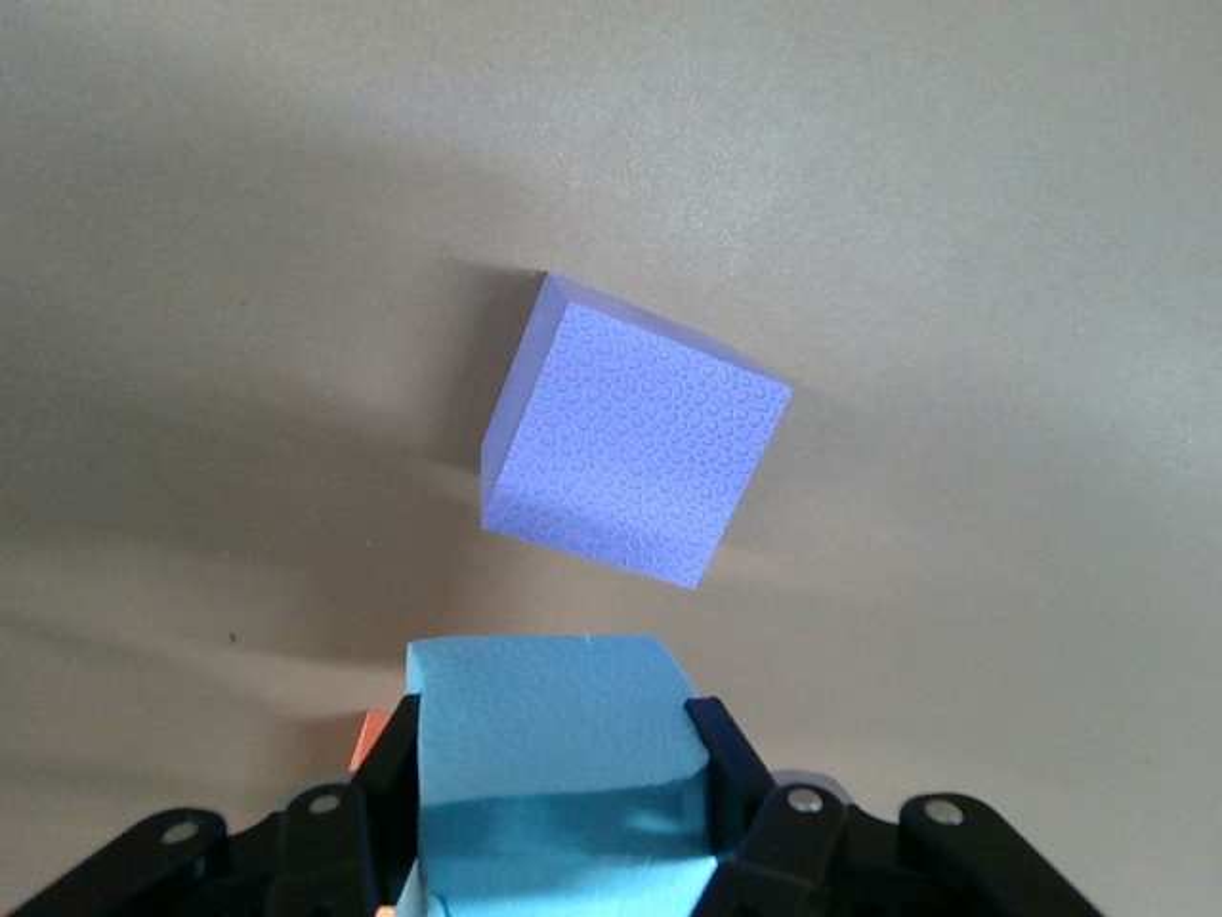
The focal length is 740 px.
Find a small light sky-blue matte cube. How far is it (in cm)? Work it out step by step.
Location: (554, 757)
Endpoints: (419, 776), (707, 776)
Apparent size = 707 - 419 = 288 px
Actual size ≈ 5.0 cm
Distance from the camera = focal length · actual size / apparent size = 740 · 5.0 / 288 = 12.8 cm
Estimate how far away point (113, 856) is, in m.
0.101
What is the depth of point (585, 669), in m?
0.160
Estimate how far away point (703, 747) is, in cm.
13.4
